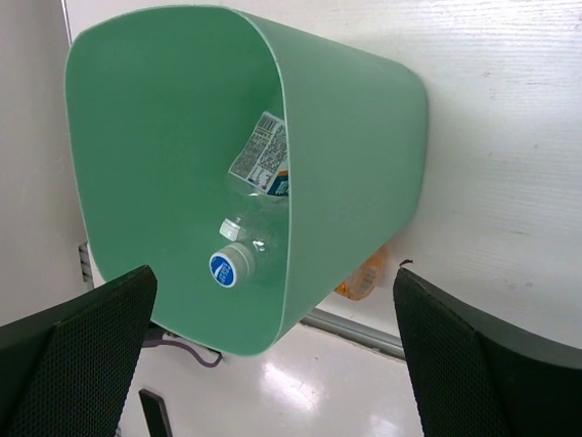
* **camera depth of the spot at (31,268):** 81.9 cm
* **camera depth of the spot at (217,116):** 41.5 cm
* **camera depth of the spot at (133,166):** 35.4 cm
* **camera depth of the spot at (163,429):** 89.6 cm
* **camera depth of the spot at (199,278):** 35.0 cm
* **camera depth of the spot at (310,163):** 21.8 cm
